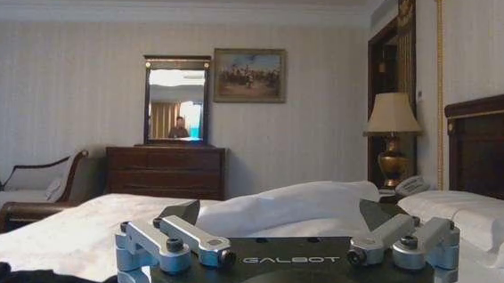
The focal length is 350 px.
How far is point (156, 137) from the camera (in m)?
3.773
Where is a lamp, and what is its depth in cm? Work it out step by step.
Position in the image: (391, 117)
Edges: (377, 94), (406, 167)
Span in pixels = √((406 - 377)² + (167 - 94)²) = 79 px
True span ≈ 57.5 cm
Depth = focal length × true span / span in pixels = 350 × 57.5 / 79 = 254.7 cm
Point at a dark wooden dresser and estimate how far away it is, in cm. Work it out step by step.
Position in the image: (177, 171)
Edges: (108, 170), (224, 173)
Span in pixels = √((224 - 108)² + (173 - 170)²) = 116 px
True span ≈ 109.8 cm
Depth = focal length × true span / span in pixels = 350 × 109.8 / 116 = 331.3 cm
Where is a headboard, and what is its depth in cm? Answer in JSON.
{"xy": [496, 133], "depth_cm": 173.5}
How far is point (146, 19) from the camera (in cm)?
387.1
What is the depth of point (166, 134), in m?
3.782
